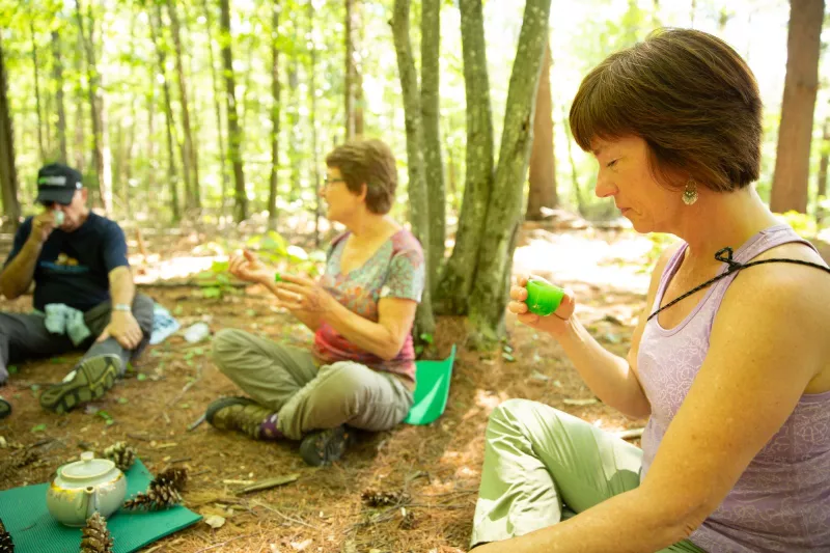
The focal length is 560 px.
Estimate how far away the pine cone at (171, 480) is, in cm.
236.5
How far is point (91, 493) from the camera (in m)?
2.05
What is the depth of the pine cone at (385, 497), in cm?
230.3
